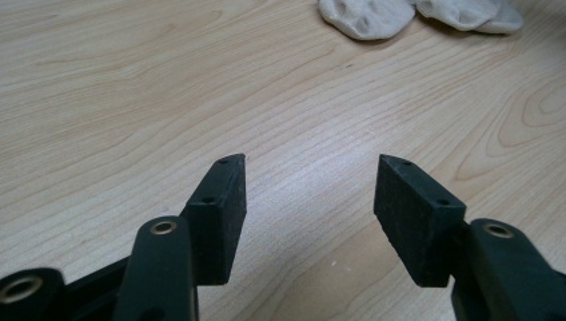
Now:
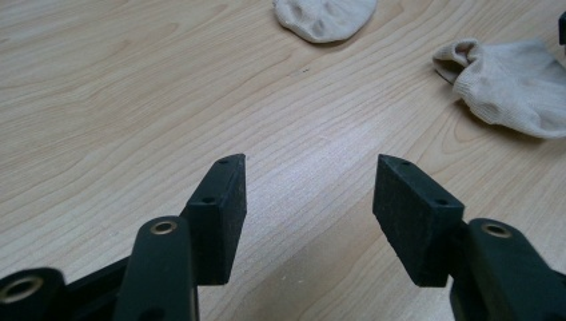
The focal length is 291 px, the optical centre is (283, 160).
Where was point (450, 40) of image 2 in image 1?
[492, 47]
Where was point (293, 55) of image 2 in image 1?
[336, 50]
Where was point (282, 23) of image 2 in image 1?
[325, 18]
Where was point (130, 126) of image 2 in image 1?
[177, 107]
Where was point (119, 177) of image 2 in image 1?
[168, 155]
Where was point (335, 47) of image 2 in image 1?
[378, 45]
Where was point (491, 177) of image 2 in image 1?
[537, 182]
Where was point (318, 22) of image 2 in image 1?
[362, 18]
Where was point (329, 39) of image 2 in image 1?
[373, 36]
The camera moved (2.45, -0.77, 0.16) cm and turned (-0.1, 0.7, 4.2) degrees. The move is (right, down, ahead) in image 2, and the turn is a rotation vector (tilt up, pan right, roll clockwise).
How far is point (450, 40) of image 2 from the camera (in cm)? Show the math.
In image 1: (492, 47)
Lens distortion: small
Corrected for the turn = (492, 47) rotated by (0.1, -0.7, -4.2) degrees = (478, 33)
Shift in x = 478 - 450 = 28 px
Pixels from centre = 478 - 283 = 195 px
Depth = (focal length × move right - pixels from centre × move ahead) / shift = (291 × 2.45 - 195 × 0.16) / 28 = (712.95 - 31.2) / 28 = 681.75 / 28 = 24.3 cm
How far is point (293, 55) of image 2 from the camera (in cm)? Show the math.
In image 1: (336, 50)
Lens distortion: small
Corrected for the turn = (336, 50) rotated by (0.1, -0.7, -4.2) degrees = (324, 46)
Shift in x = 324 - 293 = 31 px
Pixels from centre = 324 - 283 = 41 px
Depth = (focal length × move right - pixels from centre × move ahead) / shift = (291 × 2.45 - 41 × 0.16) / 31 = (712.95 - 6.56) / 31 = 706.39 / 31 = 22.8 cm
